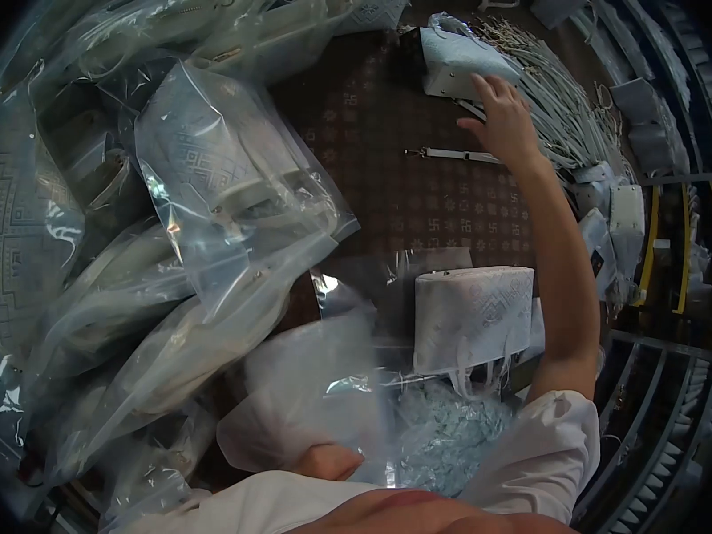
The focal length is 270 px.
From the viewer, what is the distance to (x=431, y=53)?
32.6 cm

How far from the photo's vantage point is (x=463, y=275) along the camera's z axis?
0.334 meters

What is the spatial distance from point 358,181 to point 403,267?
141 mm

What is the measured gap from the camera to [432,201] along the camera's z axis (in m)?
0.417

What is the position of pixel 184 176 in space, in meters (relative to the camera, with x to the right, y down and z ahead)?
(-0.124, -0.066, 0.162)

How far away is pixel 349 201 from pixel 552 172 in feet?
0.907

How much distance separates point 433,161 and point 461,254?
0.159 m

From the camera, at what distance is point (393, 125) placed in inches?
15.58

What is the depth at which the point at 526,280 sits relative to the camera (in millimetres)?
345

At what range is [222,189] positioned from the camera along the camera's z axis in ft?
0.567

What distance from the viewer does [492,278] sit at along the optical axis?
13.14 inches

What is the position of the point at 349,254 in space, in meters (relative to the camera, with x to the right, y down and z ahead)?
(-0.009, -0.017, 0.383)

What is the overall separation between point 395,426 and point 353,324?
0.651 feet

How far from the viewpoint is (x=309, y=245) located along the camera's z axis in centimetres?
18.7

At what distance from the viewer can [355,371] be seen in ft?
1.144

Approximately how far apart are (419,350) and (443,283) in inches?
3.94

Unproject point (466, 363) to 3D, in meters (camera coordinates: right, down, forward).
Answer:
(0.156, 0.137, 0.347)
